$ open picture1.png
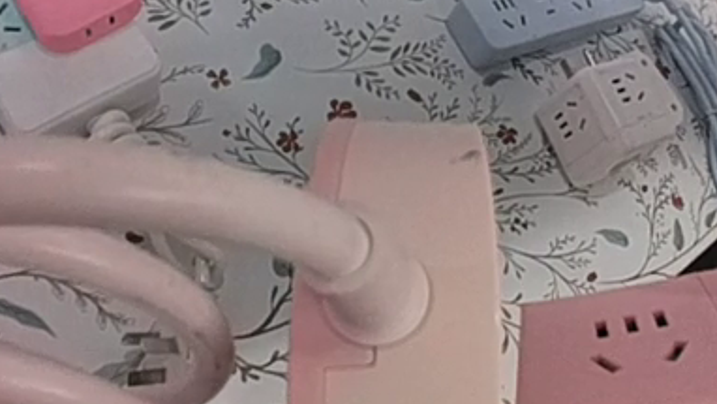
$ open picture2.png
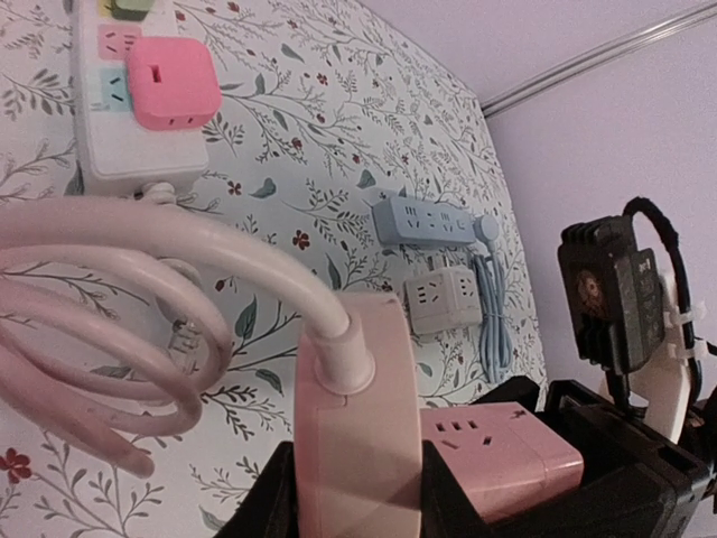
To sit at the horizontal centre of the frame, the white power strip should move right.
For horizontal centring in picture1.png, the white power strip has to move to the right.
